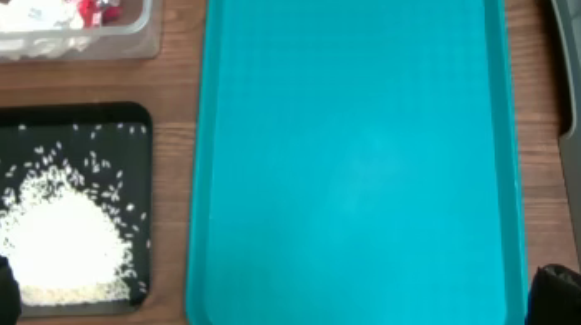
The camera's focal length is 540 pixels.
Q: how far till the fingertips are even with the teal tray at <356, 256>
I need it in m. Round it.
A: ~0.31 m
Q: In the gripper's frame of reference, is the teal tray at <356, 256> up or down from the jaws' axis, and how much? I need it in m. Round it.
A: down: 0.28 m
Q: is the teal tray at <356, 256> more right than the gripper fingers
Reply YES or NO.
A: YES
